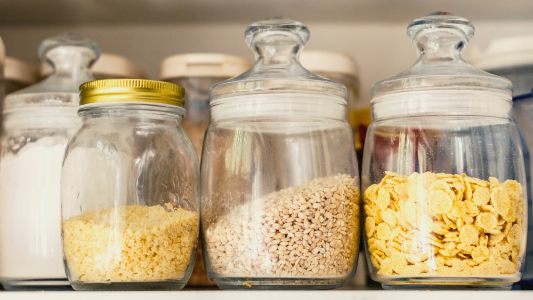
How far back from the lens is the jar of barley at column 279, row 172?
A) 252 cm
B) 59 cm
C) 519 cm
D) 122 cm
B
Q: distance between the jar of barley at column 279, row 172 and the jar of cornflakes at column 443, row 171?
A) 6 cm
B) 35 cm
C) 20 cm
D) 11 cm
D
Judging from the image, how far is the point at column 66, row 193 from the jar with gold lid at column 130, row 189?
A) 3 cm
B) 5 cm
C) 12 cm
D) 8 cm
B
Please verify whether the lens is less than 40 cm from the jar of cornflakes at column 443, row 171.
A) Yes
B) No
B
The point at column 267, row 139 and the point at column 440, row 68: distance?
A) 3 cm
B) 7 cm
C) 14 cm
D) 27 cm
C
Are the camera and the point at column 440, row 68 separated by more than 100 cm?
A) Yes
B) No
B
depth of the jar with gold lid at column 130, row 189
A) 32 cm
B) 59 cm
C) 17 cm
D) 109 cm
B
